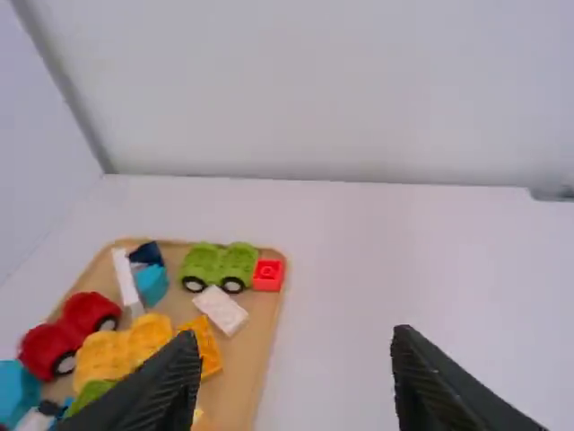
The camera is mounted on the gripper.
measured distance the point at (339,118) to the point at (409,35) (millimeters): 144
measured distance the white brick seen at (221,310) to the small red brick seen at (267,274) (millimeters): 68
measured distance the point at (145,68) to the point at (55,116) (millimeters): 162
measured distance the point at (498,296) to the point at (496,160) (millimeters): 238
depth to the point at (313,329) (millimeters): 380
